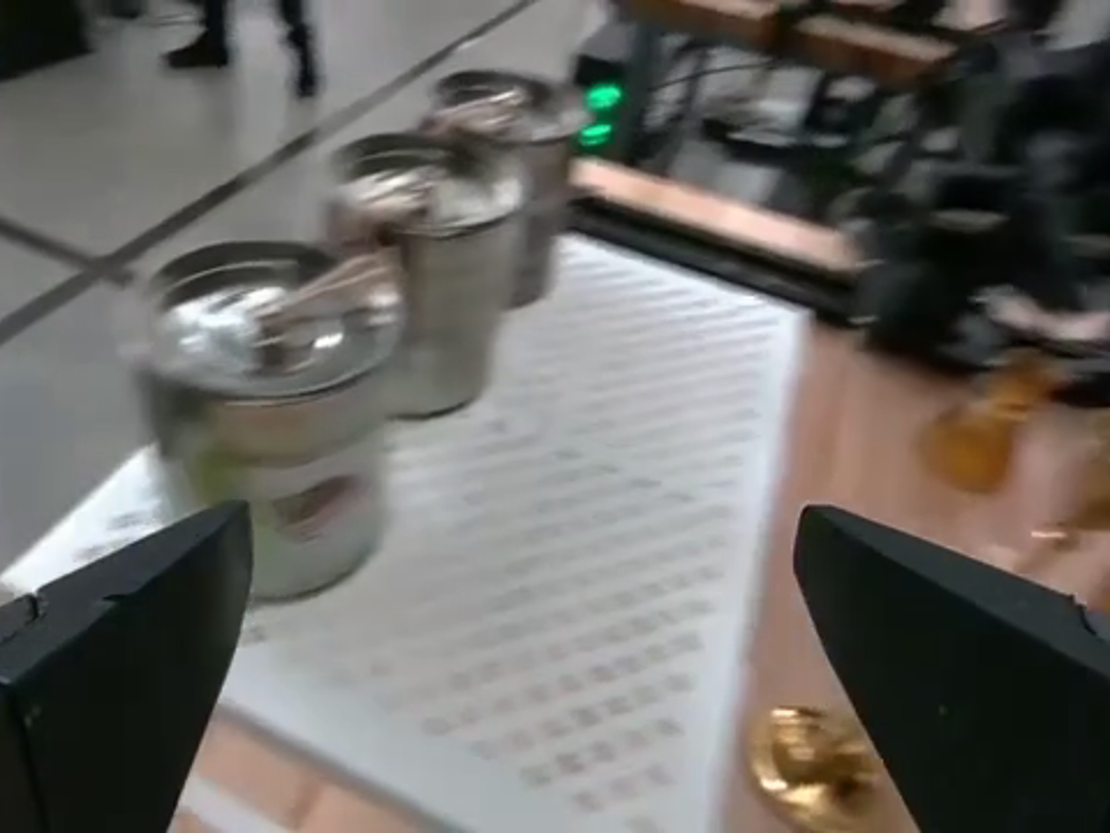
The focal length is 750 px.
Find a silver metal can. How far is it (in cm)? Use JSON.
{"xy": [260, 345], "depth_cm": 21.0}
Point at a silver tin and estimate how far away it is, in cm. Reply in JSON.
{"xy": [516, 112], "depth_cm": 33.6}
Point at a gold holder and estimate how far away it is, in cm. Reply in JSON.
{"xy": [815, 764], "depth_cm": 40.1}
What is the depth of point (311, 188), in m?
2.451
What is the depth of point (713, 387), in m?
0.353
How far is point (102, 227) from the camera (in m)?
2.144
